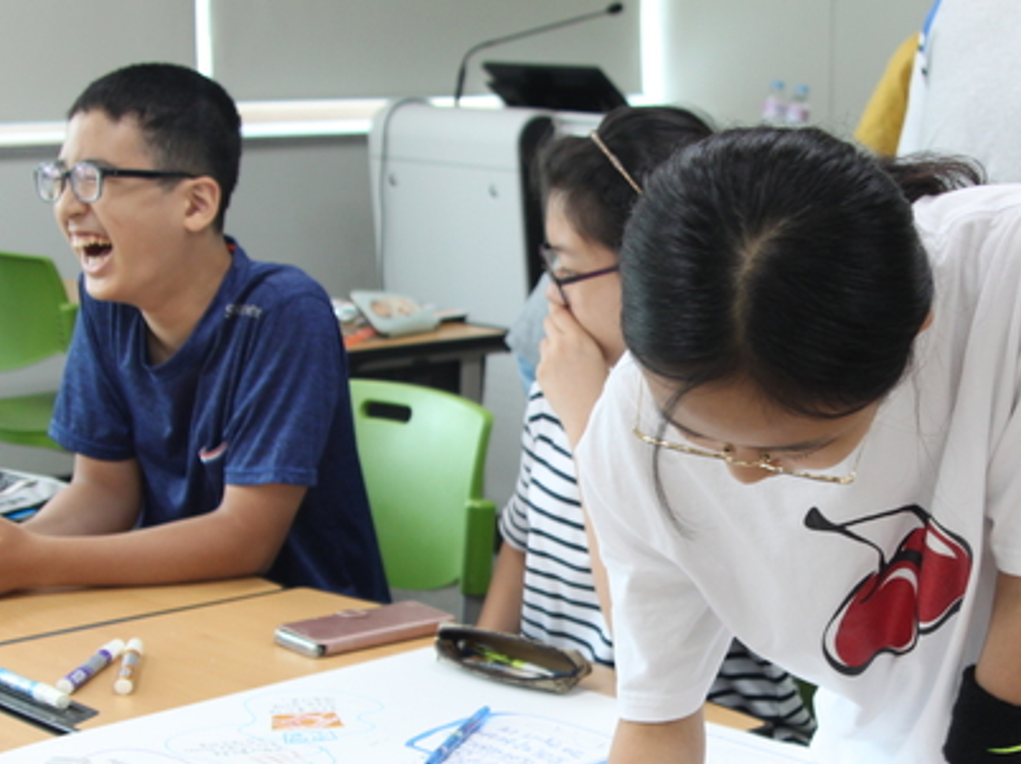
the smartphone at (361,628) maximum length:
14 cm
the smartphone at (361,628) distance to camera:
186 cm
